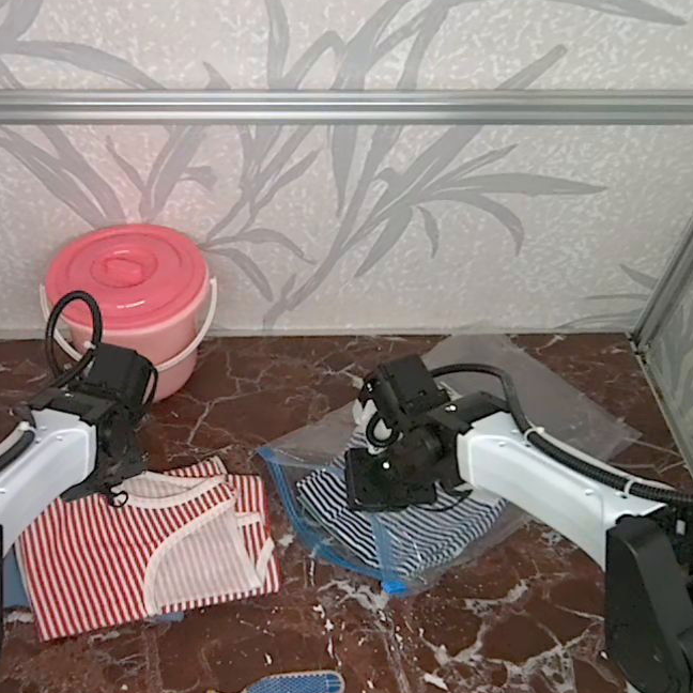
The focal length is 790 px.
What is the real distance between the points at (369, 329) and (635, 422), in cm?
41.0
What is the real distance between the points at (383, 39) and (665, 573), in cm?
68.5
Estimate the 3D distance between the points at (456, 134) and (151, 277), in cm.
43.6
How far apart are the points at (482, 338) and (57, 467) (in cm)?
79.8
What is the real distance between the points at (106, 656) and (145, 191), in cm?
60.6
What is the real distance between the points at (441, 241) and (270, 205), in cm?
25.9
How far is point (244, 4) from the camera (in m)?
0.89
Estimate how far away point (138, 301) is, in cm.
101.2
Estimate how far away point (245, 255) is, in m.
1.17
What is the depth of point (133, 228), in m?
1.13
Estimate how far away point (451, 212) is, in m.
1.11
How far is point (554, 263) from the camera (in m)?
1.18
